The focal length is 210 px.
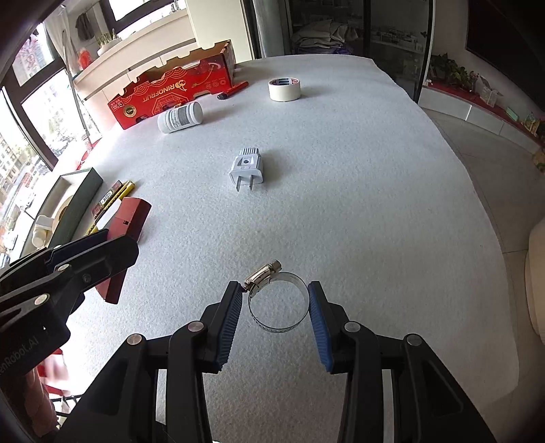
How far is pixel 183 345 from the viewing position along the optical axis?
65mm

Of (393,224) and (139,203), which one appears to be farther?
(393,224)

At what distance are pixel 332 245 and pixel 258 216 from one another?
70 millimetres

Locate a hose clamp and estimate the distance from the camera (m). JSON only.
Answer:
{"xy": [277, 299], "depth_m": 0.150}

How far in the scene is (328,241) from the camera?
16.8 cm

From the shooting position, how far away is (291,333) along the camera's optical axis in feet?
0.448

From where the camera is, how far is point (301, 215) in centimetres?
18.3

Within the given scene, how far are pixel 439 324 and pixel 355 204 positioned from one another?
0.132 meters

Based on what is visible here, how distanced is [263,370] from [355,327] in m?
0.086

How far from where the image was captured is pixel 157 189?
0.229 metres

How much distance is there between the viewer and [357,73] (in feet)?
1.167

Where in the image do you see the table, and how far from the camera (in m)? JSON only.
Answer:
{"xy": [340, 170], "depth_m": 0.204}

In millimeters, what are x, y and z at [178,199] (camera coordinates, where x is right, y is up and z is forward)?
(-107, 37, 214)

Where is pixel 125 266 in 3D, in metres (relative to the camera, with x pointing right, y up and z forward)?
(-0.084, -0.019, 0.095)

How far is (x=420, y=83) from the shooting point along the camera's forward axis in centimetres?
93.4

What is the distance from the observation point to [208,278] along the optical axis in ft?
0.541

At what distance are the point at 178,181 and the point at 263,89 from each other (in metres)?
0.256

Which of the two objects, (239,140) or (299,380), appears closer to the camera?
(299,380)
